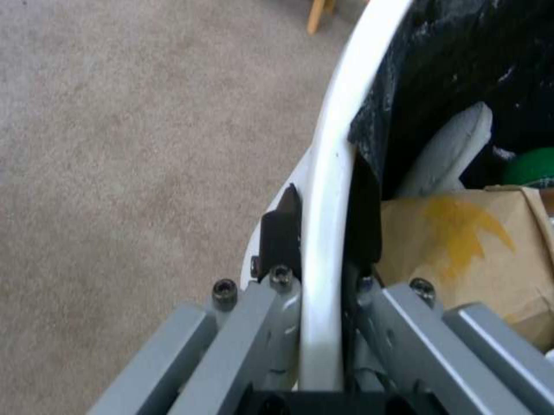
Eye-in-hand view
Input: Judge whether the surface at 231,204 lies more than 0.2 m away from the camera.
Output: Yes
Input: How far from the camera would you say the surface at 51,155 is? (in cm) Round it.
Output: Roughly 51 cm
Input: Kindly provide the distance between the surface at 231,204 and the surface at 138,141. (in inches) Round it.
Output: Roughly 9 in
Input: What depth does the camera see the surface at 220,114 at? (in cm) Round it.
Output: Roughly 67 cm
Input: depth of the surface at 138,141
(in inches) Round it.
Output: Roughly 23 in
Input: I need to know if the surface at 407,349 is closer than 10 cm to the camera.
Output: Yes
